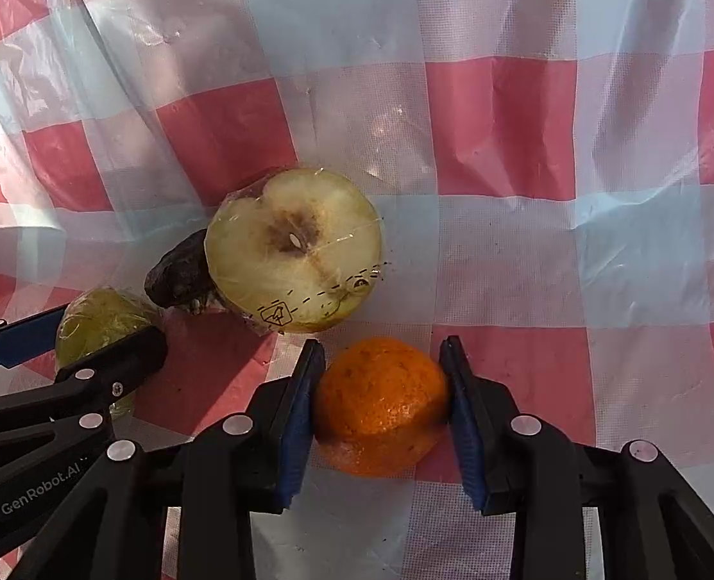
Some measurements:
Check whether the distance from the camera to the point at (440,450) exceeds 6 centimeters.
yes
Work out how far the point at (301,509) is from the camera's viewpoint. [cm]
11.1 centimeters
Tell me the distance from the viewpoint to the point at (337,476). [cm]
11.6 centimeters
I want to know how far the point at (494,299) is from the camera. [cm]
13.9 centimeters
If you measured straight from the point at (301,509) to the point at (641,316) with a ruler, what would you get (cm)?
13.7 centimeters
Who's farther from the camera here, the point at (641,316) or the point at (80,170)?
the point at (80,170)
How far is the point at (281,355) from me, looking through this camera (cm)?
14.4 centimeters
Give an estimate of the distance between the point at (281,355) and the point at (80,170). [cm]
14.8 centimeters
